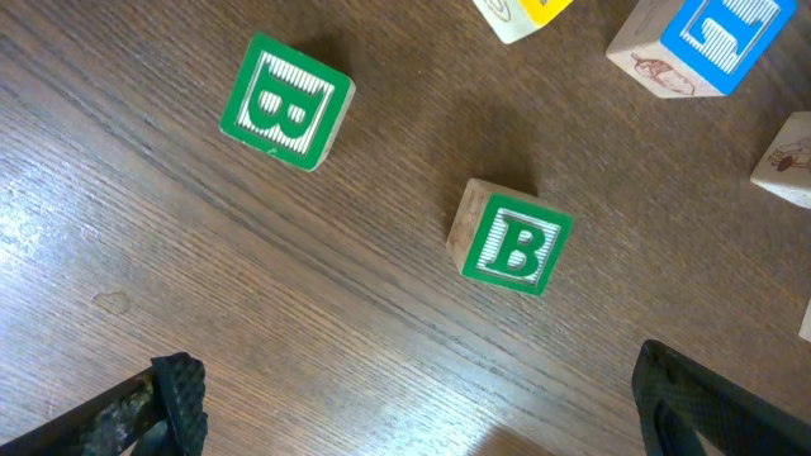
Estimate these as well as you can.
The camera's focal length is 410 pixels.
Someone behind the camera is looking at the wooden cube near x=516, y=18. Which way should they turn their head to see the block near x=292, y=94, right or left?
Answer: left
From the camera's view, the block near x=292, y=94 is on which side of the wooden cube near x=516, y=18: left or right?
Answer: left
